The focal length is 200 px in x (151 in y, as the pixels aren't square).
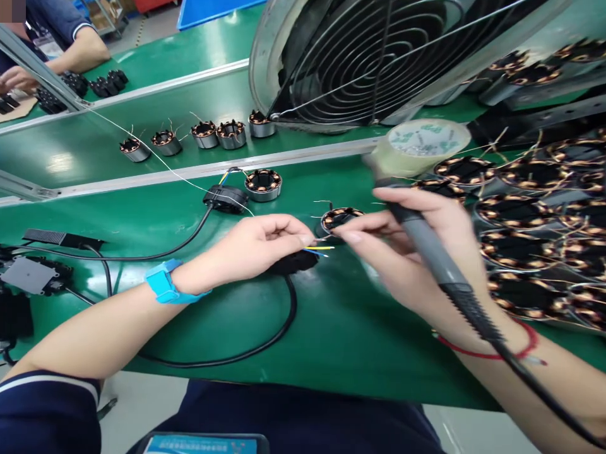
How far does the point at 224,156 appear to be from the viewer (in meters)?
0.390

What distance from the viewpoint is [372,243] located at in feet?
0.630

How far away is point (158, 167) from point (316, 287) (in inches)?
17.34

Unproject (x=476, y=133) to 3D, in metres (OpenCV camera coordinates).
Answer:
(0.216, -0.173, 0.398)

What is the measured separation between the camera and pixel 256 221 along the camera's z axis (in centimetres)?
18.2

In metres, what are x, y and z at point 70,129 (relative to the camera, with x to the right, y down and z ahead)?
(-0.700, -0.424, 0.375)

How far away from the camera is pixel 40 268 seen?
0.572 ft

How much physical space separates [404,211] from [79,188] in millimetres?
572

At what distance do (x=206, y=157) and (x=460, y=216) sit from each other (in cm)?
40.0

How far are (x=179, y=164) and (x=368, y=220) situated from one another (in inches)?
15.46

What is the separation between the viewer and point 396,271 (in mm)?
184

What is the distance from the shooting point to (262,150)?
428 millimetres

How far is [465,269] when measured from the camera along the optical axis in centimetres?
17.3

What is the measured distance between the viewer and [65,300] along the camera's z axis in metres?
0.208

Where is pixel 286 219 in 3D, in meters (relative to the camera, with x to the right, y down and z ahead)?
(-0.016, -0.009, 0.201)

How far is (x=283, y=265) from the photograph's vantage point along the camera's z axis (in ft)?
0.690

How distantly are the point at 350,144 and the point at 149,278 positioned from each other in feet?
1.327

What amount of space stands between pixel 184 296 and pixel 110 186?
0.388 metres
